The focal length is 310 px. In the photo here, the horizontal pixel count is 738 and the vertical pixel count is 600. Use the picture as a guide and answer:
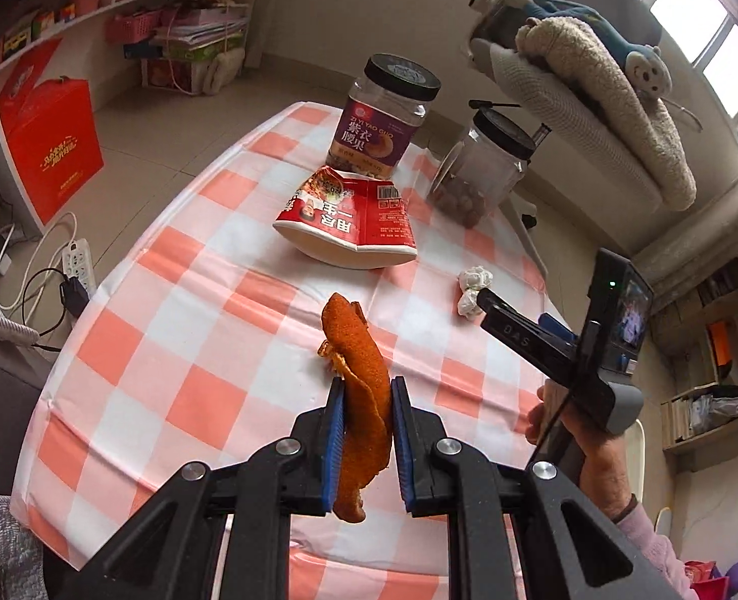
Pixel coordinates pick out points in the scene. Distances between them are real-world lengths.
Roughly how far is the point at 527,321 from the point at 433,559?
232mm

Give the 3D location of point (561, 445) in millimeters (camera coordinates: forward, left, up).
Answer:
(186, -148, -110)

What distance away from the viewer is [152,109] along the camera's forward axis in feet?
2.427

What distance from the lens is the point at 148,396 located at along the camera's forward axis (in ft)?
0.674

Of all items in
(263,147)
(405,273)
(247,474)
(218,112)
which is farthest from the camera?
(218,112)

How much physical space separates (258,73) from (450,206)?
1176 mm

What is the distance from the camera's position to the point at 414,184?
1.465 feet

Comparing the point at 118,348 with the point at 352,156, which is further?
the point at 352,156

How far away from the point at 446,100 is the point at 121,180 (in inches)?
45.56

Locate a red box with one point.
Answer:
(52,144)

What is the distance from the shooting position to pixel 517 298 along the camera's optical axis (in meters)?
0.406

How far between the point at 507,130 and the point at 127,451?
533 mm

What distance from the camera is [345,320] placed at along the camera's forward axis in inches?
4.59

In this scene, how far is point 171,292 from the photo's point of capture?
25.4 cm

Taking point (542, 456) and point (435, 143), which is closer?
point (542, 456)

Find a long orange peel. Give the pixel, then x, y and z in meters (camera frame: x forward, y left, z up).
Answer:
(359,366), at (0.109, 0.003, -0.023)

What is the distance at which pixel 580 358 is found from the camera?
16.9 centimetres

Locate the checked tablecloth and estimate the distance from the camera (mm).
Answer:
(207, 330), 252 mm

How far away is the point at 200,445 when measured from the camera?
0.204 m

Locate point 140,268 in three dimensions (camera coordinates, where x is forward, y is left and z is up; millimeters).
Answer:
(251, 231, 34)
